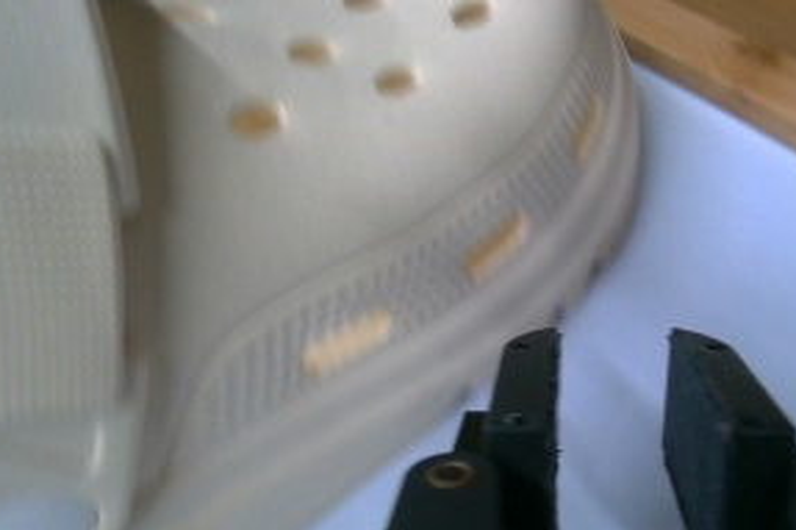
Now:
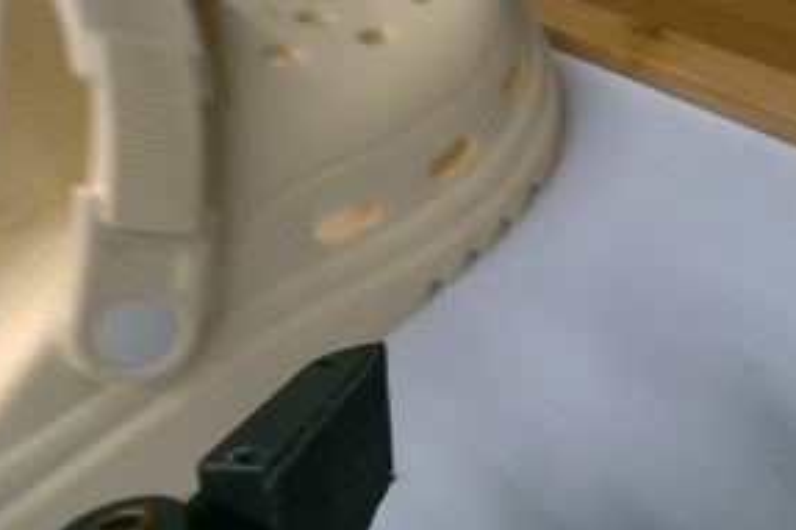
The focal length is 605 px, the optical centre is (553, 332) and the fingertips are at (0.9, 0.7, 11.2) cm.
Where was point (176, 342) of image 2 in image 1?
out of view
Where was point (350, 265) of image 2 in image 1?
[351, 390]
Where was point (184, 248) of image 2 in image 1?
[100, 418]
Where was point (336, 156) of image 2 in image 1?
[334, 262]
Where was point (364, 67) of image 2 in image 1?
[378, 132]
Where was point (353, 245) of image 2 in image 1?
[354, 368]
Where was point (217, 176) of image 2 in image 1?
[152, 310]
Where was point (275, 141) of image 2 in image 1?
[243, 251]
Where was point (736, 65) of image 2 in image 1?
out of view
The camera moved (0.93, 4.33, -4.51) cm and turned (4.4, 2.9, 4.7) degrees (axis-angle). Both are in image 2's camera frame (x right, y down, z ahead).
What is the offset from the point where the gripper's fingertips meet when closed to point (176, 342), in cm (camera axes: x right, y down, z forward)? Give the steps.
Same point in image 1: out of view, so can't triangulate
Depth by eye ~ 13.4 cm
Right of the camera = (x - centre x) * depth / focal length = (176 - 553) * 13.4 / 605 = -8.4 cm
Down from the camera = (y - centre y) * depth / focal length = (342 - 332) * 13.4 / 605 = 0.2 cm
From the fingertips = (right, down, depth) - fingertips = (-8.4, 0.2, 13.4) - (0.9, 0.7, 11.2) = (-9.3, -0.5, 2.2) cm
Between the fingers? no
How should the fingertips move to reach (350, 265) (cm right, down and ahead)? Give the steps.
Same point in image 1: (351, 390)
Lens distortion: small
Corrected for the turn = (351, 390) rotated by (-4.4, -2.9, -4.7) degrees = (321, 457)
Parallax in y = 457 - 265 = 192 px
Pixels from centre = 457 - 332 = 125 px
Depth = (focal length * move down - pixels from centre * move ahead) / parallax = (605 * 4.33 - 125 * (-4.51)) / 192 = (2619.65 - (-563.75)) / 192 = 3183.4 / 192 = 16.6 cm
Right of the camera = (x - centre x) * depth / focal length = (350 - 553) * 16.6 / 605 = -5.6 cm
Down from the camera = (y - centre y) * depth / focal length = (265 - 332) * 16.6 / 605 = -1.8 cm
From the fingertips = (right, down, depth) - fingertips = (-5.6, -1.8, 16.6) - (0.9, 0.7, 11.2) = (-6.5, -2.5, 5.4) cm
Between the fingers? no
